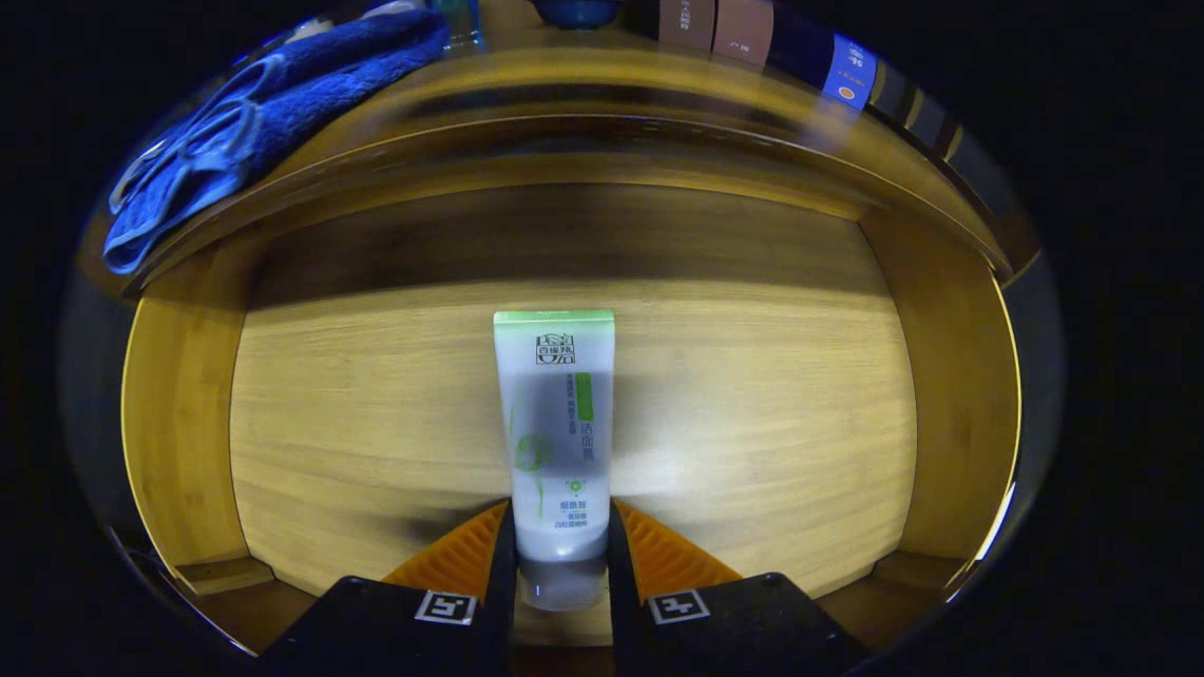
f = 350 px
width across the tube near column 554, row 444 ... 35 millimetres.
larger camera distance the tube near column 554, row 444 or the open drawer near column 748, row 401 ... The open drawer.
